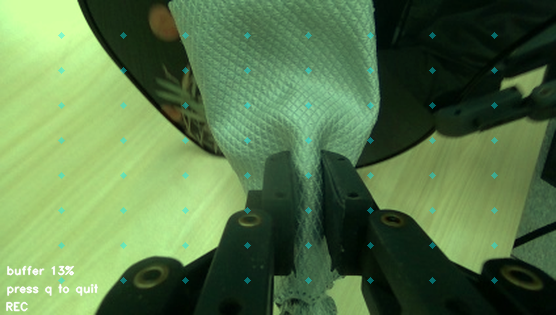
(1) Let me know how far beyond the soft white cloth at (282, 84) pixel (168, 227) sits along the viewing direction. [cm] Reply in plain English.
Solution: The gap is 11.4 cm.
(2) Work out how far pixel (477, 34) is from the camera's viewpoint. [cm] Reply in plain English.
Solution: Its depth is about 12.8 cm.
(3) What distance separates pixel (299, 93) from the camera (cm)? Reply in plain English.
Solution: 9.4 cm.
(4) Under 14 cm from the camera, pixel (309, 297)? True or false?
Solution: True.
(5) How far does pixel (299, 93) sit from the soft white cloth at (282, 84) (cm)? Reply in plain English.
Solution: They're about 0.6 cm apart.
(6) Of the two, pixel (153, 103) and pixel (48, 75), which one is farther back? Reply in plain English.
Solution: The farther one is pixel (48, 75).
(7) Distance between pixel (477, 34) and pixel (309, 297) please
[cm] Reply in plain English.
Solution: Around 13.4 cm.
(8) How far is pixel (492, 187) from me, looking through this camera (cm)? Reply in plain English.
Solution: Close to 25.3 cm.
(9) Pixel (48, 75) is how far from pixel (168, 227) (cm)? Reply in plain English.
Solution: Best guess: 16.5 cm.
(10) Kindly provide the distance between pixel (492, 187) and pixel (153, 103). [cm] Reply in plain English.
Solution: 28.7 cm or so.
